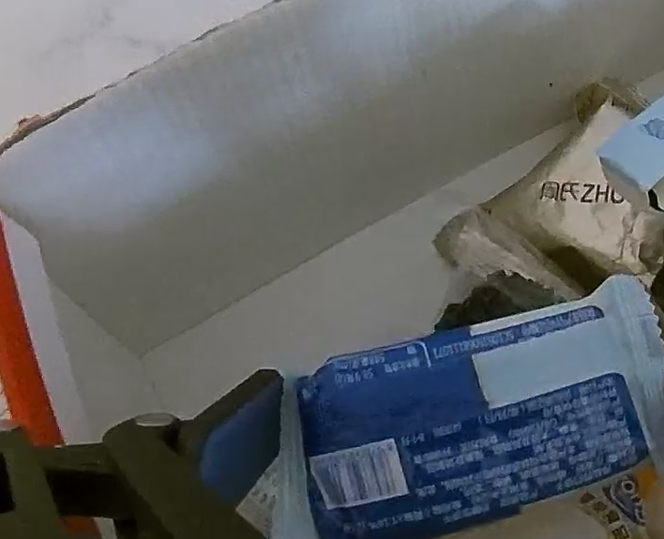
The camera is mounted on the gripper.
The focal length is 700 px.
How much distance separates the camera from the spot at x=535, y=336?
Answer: 14.5 centimeters
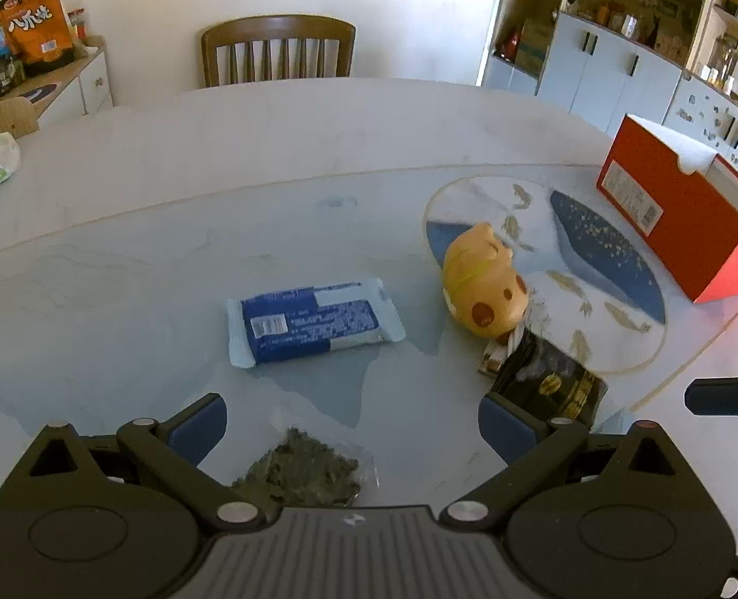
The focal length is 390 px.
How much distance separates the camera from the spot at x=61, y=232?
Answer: 26.7 centimeters
